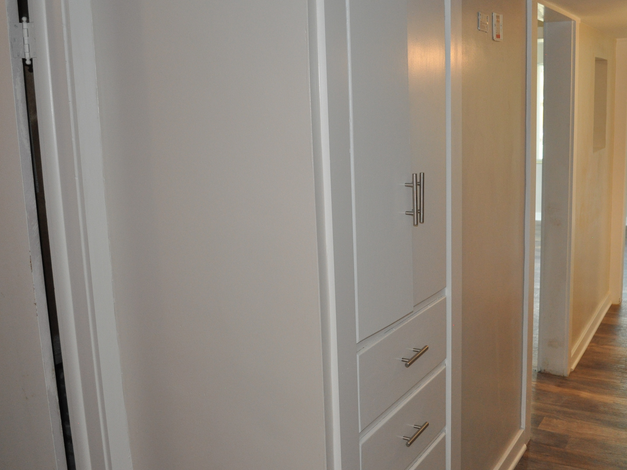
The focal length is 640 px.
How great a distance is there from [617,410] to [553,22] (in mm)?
2244

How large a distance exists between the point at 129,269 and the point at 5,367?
514 mm

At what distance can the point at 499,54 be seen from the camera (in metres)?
2.55

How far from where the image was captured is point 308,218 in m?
1.51

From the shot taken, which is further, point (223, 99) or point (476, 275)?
point (476, 275)

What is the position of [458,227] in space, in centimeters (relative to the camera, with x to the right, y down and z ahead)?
(51, -3, 223)

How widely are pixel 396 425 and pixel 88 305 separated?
3.15ft

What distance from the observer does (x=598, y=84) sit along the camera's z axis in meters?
4.63

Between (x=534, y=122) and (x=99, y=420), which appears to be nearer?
(x=99, y=420)

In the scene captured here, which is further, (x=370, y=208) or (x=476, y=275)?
(x=476, y=275)

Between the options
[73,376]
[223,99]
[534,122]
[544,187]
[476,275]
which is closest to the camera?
[223,99]

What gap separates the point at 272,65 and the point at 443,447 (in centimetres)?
150

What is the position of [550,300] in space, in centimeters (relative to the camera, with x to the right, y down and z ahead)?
(150, 42, 396)

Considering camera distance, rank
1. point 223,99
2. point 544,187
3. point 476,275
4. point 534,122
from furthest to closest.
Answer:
point 544,187, point 534,122, point 476,275, point 223,99

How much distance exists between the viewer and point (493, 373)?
2.76 m

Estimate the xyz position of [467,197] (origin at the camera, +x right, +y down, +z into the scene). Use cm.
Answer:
(57, -14, 234)

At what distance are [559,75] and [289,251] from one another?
9.11 feet

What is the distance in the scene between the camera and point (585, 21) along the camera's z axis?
12.7 ft

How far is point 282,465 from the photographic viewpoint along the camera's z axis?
168 cm

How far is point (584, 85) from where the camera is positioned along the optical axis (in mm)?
3975

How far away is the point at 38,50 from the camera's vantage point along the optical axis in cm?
170

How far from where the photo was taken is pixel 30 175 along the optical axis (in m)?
1.79

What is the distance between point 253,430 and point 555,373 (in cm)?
291
